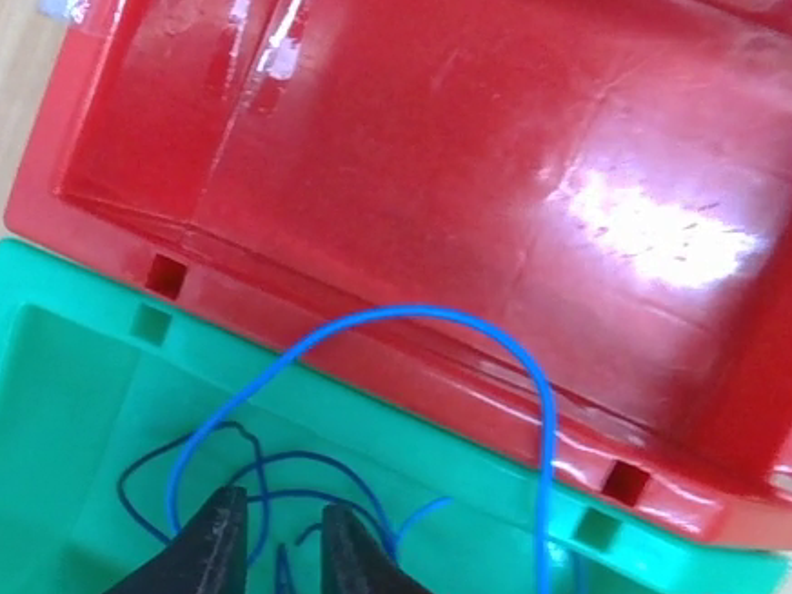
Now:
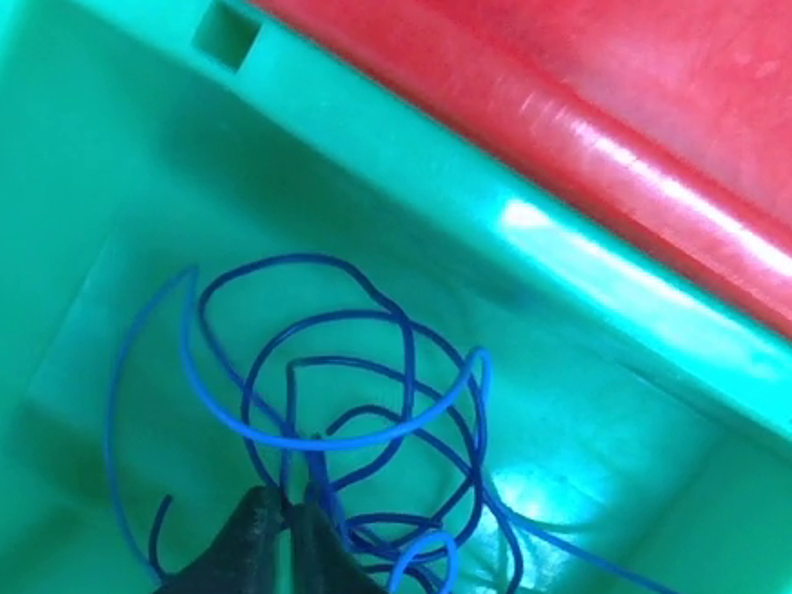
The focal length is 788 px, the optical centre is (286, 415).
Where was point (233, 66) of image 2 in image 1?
[158, 343]
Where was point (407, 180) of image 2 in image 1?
[282, 405]
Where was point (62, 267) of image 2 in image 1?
[84, 450]
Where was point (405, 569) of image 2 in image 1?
out of view
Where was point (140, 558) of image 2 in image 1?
out of view
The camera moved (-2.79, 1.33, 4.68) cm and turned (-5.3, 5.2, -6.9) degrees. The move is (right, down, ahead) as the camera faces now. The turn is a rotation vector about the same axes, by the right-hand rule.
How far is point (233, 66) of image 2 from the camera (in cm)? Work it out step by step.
Same point in image 1: (158, 343)
Lens distortion: small
Without the rotation = (158, 343) rotated by (5.3, -5.2, 6.9) degrees = (96, 247)
Shift in y = 247 - 66 = 181 px
Pixels from centre = 247 - 415 = -168 px
Depth = (focal length * move down - pixels from centre * move ahead) / shift = (788 * 1.33 - (-168) * 4.68) / 181 = (1048.04 - (-786.24)) / 181 = 1834.28 / 181 = 10.1 cm
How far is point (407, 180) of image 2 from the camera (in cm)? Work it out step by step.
Same point in image 1: (282, 405)
Lens distortion: small
Without the rotation = (282, 405) rotated by (5.3, -5.2, 6.9) degrees = (216, 327)
Shift in x = 216 - 407 = -191 px
Pixels from centre = 216 - 286 = -70 px
Depth = (focal length * move right - pixels from centre * move ahead) / shift = (788 * (-2.79) - (-70) * 4.68) / (-191) = (-2198.52 - (-327.6)) / (-191) = -1870.92 / (-191) = 9.8 cm
